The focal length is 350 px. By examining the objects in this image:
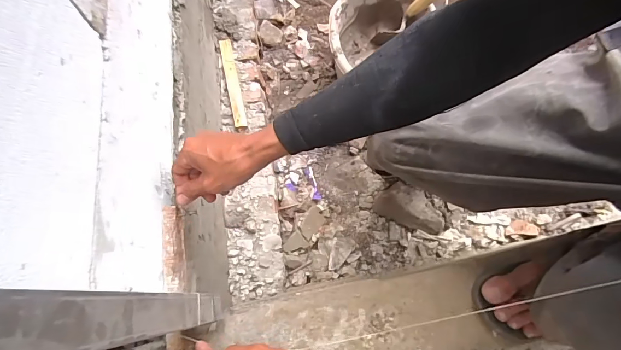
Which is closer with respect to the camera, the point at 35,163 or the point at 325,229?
the point at 35,163

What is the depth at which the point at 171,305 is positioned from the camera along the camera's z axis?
1.037ft

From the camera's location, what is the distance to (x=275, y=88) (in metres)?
1.021

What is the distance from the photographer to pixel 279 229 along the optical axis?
2.776 feet

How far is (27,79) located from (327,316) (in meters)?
0.427

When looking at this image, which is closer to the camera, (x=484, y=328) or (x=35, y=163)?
(x=35, y=163)

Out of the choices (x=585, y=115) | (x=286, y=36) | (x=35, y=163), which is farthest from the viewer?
(x=286, y=36)

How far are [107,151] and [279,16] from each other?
84.2 cm

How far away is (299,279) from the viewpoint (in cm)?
83.3

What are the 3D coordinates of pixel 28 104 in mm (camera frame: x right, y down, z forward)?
(-203, -50, 254)

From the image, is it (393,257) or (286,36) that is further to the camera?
(286,36)

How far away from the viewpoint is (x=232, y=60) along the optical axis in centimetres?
96.1

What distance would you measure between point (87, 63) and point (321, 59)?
0.753 metres

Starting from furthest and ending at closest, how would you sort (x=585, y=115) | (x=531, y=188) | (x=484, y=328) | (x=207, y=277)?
(x=207, y=277) > (x=484, y=328) > (x=531, y=188) > (x=585, y=115)

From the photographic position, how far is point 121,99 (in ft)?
1.303

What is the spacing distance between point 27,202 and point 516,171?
47.9cm

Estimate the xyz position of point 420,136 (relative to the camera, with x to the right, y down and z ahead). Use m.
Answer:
(0.151, -0.052, 0.485)

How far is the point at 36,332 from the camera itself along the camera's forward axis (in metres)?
0.160

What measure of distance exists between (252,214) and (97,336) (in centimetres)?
63.3

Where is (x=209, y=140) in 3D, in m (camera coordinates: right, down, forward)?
(-0.122, -0.042, 0.428)

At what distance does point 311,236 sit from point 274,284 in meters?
0.151

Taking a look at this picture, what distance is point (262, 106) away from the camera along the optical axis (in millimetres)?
946

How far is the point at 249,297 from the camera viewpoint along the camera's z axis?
77.0cm
